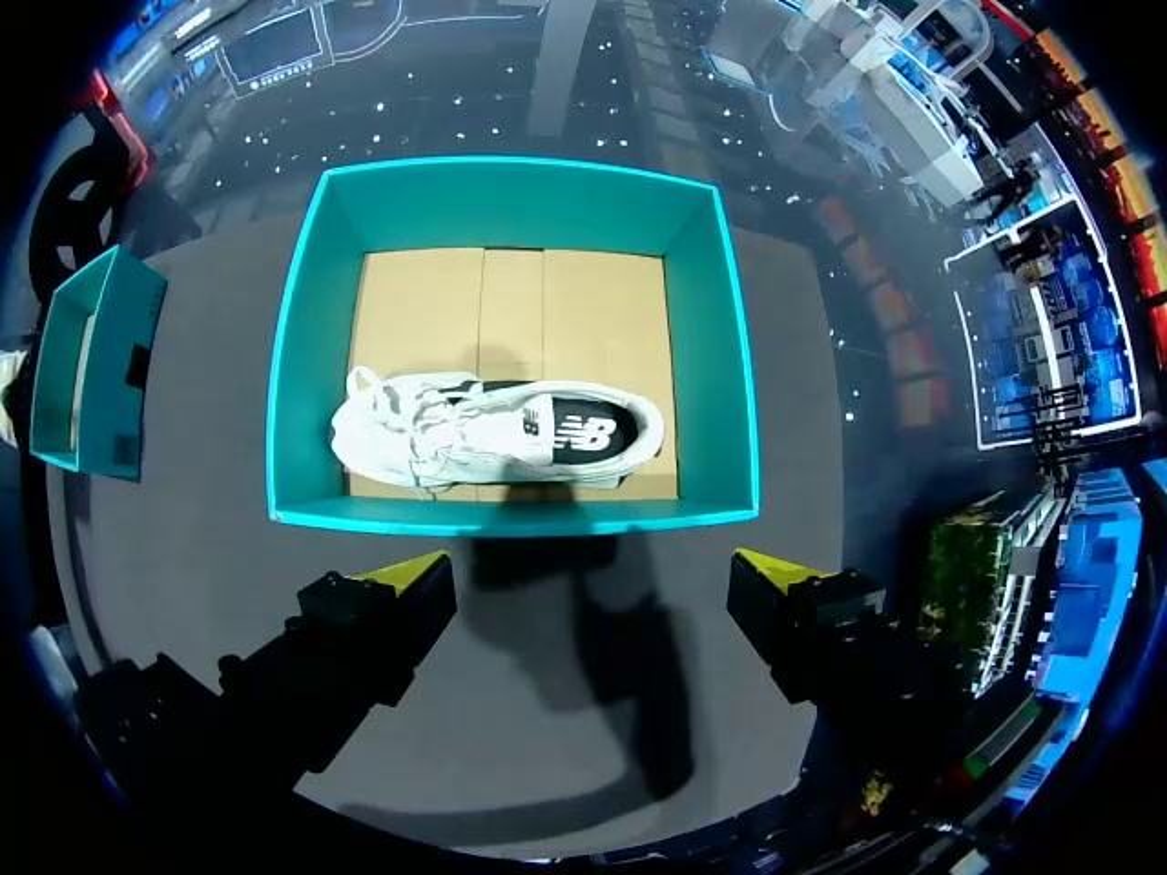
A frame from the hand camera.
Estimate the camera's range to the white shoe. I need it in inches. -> 11.0
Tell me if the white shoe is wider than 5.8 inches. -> No.
